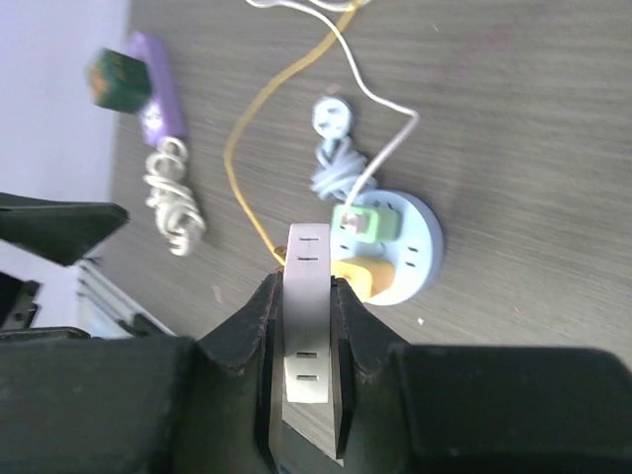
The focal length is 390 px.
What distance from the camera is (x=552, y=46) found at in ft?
0.898

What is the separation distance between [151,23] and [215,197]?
11.49 inches

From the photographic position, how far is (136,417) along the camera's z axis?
3.1 cm

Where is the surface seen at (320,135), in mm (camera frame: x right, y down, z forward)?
(3, -104, 398)

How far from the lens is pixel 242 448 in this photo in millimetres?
63

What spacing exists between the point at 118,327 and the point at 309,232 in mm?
646

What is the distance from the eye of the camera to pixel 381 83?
0.353 m

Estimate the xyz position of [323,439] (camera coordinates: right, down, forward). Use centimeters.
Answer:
(0.6, 22.3, 42.2)

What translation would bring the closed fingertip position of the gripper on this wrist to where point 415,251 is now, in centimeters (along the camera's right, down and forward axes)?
(8.2, -0.6, 16.6)

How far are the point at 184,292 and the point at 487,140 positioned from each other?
17.40 inches

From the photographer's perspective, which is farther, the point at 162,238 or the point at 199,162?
the point at 162,238

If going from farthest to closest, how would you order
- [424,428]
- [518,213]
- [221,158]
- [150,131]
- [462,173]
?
[150,131] > [221,158] > [462,173] > [518,213] > [424,428]

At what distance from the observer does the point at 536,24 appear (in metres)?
0.278

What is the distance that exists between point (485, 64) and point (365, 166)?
125mm

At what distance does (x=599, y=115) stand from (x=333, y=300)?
25.5cm

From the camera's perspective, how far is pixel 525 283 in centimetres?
29.4

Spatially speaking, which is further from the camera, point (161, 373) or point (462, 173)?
point (462, 173)

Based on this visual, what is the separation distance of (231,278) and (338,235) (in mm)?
195

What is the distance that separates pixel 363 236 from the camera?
0.291 metres

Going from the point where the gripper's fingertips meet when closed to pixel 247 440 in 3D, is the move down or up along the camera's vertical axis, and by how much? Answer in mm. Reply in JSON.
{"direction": "down", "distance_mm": 16}

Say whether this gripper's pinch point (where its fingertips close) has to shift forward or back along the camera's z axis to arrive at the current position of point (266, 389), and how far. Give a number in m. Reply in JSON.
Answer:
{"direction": "back", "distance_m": 0.078}

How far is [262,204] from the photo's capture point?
45.4 centimetres

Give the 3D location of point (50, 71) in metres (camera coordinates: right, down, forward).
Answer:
(-0.424, -0.262, 0.608)

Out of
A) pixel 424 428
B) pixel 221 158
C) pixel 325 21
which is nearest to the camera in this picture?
pixel 424 428

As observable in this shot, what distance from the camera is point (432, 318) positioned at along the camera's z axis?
0.340m

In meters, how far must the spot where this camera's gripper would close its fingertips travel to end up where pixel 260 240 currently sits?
0.316
